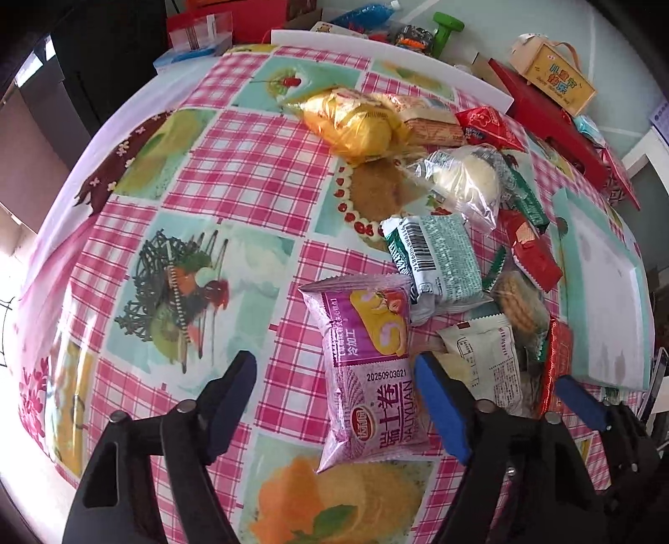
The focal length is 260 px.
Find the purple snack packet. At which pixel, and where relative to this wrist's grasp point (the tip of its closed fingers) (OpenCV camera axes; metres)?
[368, 368], offset (0.016, 0.001, -0.022)

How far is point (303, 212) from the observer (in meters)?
0.168

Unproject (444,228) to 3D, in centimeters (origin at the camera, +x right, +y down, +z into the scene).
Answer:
(7.0, -3.8, 15.0)

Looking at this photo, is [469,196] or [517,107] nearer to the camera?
[469,196]

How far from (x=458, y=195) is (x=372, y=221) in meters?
0.064

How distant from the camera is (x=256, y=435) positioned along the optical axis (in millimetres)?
125

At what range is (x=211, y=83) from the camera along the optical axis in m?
0.196

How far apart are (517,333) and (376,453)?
12.5 centimetres

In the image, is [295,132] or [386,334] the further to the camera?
[295,132]

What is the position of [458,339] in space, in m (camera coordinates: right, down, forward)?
(0.077, 0.032, 0.142)

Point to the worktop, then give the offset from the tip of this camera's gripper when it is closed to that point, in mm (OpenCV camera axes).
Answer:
(234, 176), offset (-75, -119, 41)

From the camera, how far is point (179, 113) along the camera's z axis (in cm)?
18.5

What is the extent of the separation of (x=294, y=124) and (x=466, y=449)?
0.250 metres

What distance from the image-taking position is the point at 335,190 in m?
0.177

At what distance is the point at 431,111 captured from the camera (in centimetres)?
17.6

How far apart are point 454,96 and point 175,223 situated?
0.347 m

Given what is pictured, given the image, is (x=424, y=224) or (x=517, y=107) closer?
(x=424, y=224)

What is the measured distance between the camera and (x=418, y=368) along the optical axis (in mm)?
108

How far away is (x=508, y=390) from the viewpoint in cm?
13.1
